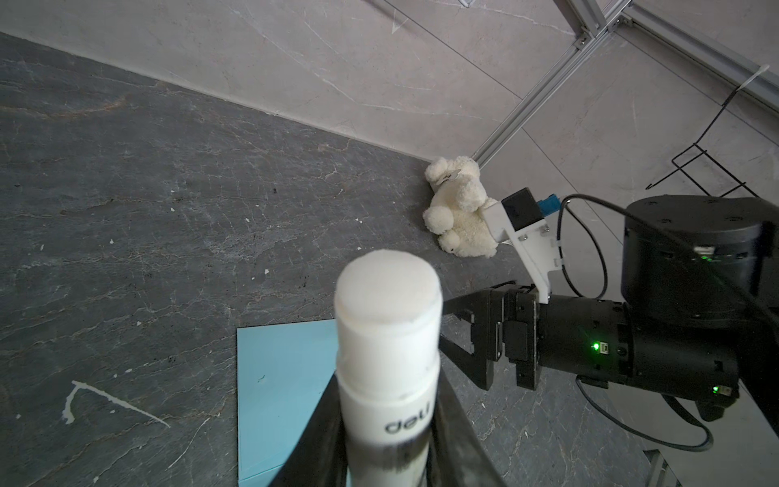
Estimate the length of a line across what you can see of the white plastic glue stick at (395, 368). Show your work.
Real size: about 2.3 cm
Edge pixels: (336, 368), (439, 368)
Size in the image = 439 - 336 = 103 px
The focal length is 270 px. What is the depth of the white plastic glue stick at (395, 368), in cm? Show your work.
Depth = focal length * real size / size in the image = 270 * 2.3 / 103 = 6.0 cm
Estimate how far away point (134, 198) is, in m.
0.28
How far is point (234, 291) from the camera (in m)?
0.28
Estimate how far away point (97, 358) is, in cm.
20.1
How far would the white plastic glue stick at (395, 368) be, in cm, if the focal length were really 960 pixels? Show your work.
Depth = focal length * real size / size in the image = 960 * 2.3 / 103 = 21.4 cm
